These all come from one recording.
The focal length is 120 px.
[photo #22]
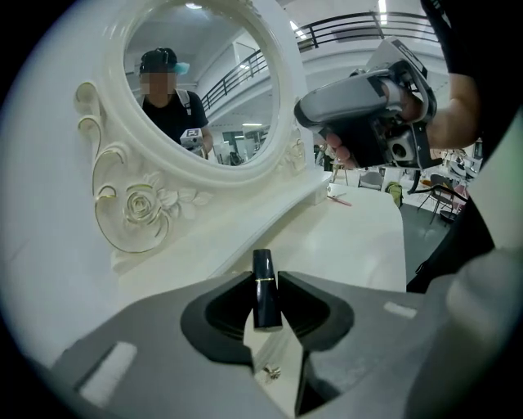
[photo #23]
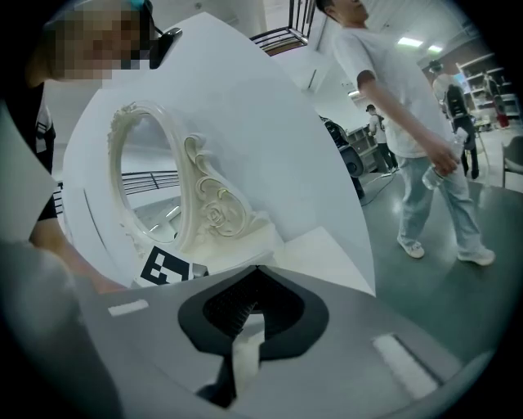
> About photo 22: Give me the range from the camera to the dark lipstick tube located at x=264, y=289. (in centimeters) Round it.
10 cm.
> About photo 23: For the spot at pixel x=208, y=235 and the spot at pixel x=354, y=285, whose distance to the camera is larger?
The spot at pixel x=208, y=235.
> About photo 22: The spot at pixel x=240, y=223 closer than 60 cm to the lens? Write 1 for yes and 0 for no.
1
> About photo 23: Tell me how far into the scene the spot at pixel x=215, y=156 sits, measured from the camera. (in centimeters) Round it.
36 cm.
